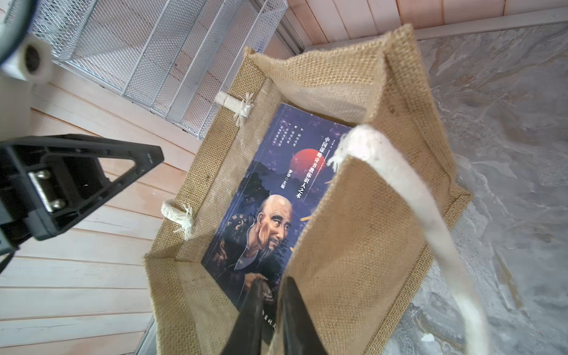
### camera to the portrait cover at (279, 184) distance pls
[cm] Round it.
20

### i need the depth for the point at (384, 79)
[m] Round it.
0.09

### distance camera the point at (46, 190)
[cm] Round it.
12

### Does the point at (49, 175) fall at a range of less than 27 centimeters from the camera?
Yes

